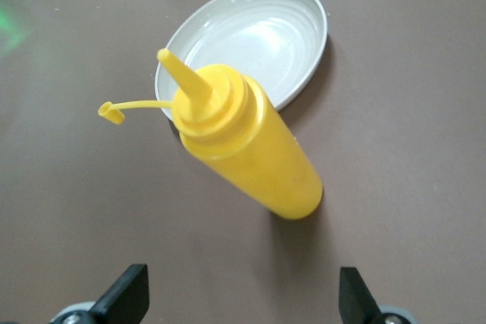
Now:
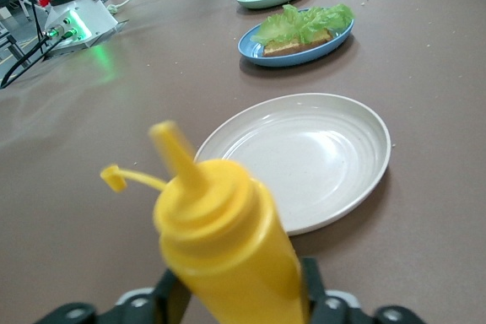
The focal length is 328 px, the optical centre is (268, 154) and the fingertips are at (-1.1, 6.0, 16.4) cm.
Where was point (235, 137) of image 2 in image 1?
[184, 53]
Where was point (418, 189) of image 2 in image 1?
[357, 45]
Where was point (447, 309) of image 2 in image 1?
[397, 128]
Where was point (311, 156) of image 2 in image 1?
[259, 48]
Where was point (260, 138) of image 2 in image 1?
[207, 47]
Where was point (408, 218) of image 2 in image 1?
[355, 72]
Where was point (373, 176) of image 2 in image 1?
[318, 47]
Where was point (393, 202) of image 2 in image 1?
[340, 63]
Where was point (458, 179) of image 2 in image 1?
[387, 26]
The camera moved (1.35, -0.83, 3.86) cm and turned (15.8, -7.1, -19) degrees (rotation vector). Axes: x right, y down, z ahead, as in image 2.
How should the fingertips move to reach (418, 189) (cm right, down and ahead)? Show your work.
Match in image 1: (357, 45)
Lens distortion: small, but the shift is too small to rely on once the turn is undone
Depth ≈ 27.8 cm
Right of the camera = (x − centre x) × depth / focal length = (418 − 268) × 27.8 / 328 = 12.7 cm
Down from the camera = (y − centre y) × depth / focal length = (189 − 154) × 27.8 / 328 = 3.0 cm
Offset = (right, down, depth) − fingertips = (12.7, 3.0, 27.8) − (-1.1, 6.0, 16.4) = (13.8, -3.0, 11.4) cm
Between the fingers? no
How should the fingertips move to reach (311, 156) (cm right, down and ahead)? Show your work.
Match in image 1: (259, 48)
Lens distortion: small
Without the rotation = (259, 48) rotated by (-15.8, 7.1, 19) degrees = (318, 149)
Shift in x = 318 − 311 = 7 px, too small to triangulate
Depth ≈ 33.6 cm
Right of the camera = (x − centre x) × depth / focal length = (311 − 268) × 33.6 / 328 = 4.4 cm
Down from the camera = (y − centre y) × depth / focal length = (156 − 154) × 33.6 / 328 = 0.2 cm
Offset = (right, down, depth) − fingertips = (4.4, 0.2, 33.6) − (-1.1, 6.0, 16.4) = (5.5, -5.8, 17.2) cm
Between the fingers? no
